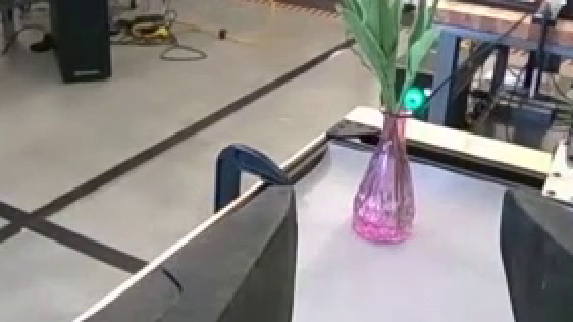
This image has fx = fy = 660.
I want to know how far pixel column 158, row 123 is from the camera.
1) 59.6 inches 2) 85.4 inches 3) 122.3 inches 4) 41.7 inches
3)

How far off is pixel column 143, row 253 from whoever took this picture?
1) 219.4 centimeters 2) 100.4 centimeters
1)

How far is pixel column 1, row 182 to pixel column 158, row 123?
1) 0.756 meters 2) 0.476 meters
1)

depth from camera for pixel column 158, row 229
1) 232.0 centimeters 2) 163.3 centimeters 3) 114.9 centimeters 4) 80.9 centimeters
1)

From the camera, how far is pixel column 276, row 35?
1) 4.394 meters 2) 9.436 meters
1)

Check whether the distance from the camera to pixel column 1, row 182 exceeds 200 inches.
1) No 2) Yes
1)

